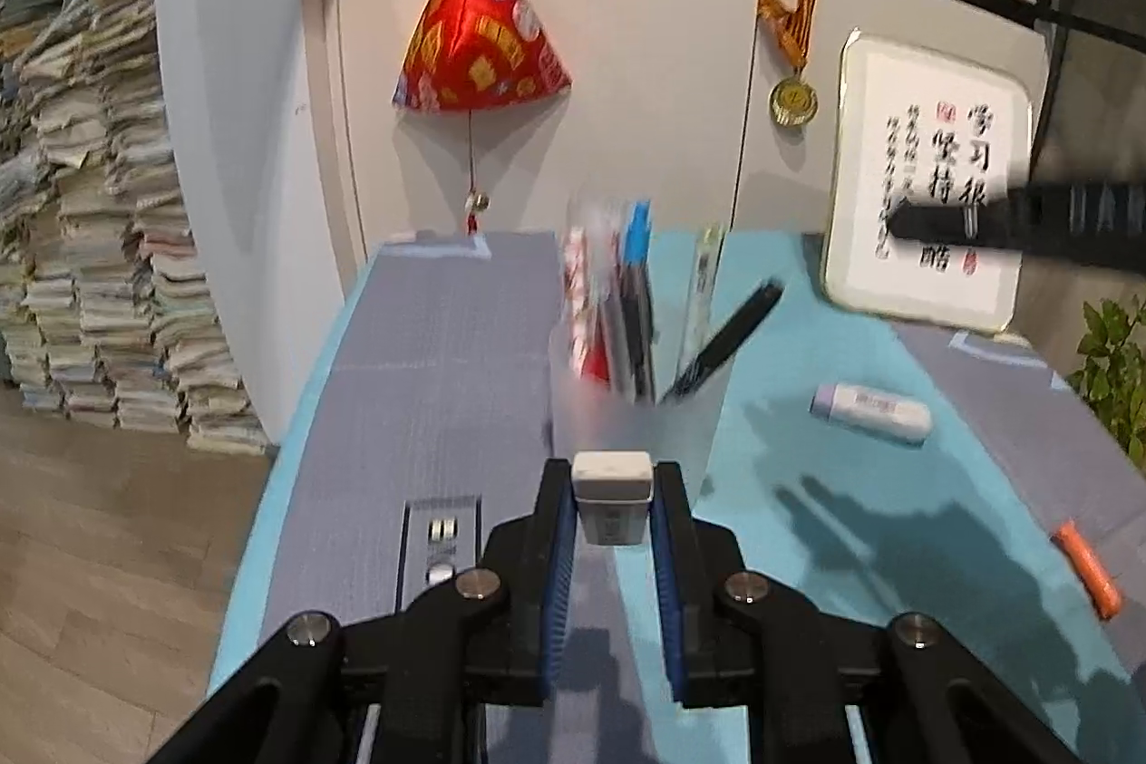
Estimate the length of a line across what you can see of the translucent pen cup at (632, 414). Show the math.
Actual size ≈ 7.0 cm
Endpoints: (551, 398), (715, 431)
Size in pixels = √((715 − 551)² + (431 − 398)²) = 167 px
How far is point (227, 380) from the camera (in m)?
0.83
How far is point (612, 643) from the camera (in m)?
0.21
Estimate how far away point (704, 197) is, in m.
0.74
